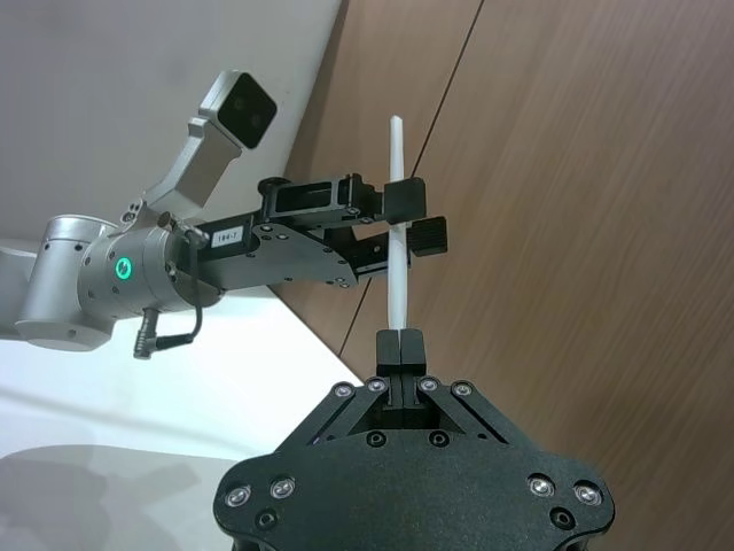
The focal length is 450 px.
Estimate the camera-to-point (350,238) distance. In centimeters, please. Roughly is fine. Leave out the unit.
27
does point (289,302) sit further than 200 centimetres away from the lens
No
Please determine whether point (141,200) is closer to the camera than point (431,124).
Yes
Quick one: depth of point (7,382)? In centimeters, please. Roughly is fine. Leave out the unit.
48
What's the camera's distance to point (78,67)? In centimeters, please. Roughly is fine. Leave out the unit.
82
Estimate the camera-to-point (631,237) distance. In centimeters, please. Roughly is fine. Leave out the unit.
47
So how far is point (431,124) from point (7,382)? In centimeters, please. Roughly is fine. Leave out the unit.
67
